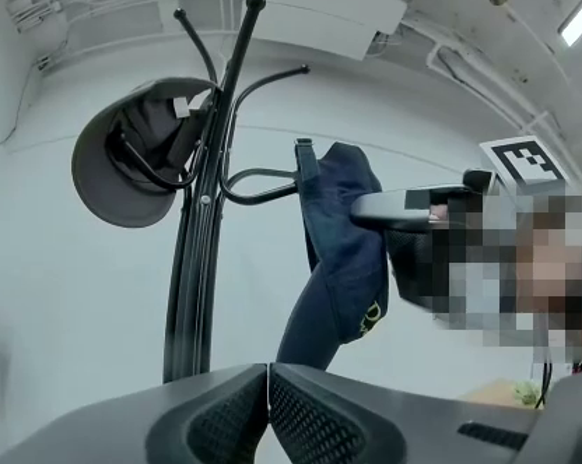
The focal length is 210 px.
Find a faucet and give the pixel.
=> no faucet in view
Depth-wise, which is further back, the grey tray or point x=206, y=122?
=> no grey tray in view
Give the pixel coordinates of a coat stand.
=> x=207, y=214
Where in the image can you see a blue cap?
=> x=342, y=262
